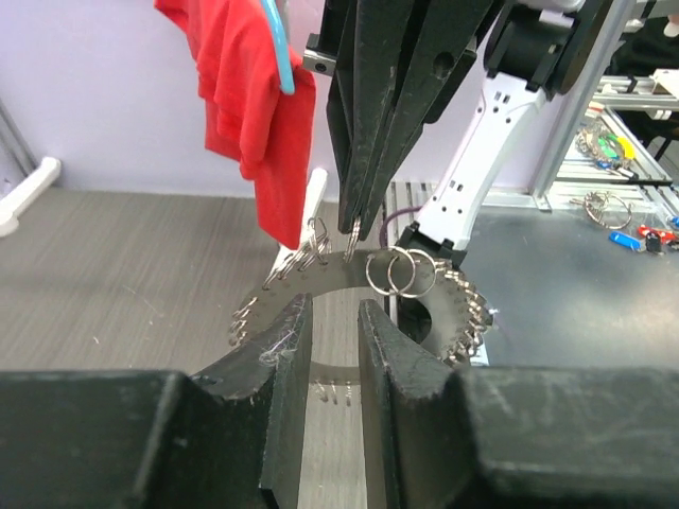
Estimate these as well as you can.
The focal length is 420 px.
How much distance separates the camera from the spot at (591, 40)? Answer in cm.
About 41.8 centimetres from the camera.
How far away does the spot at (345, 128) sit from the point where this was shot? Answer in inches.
It's 8.2 inches away.
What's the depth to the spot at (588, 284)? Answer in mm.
About 646 millimetres.
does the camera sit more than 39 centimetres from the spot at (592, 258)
yes
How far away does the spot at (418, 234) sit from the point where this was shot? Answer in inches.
19.8 inches or so.
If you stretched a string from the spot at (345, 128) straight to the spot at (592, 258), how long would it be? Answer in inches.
The distance is about 25.2 inches.
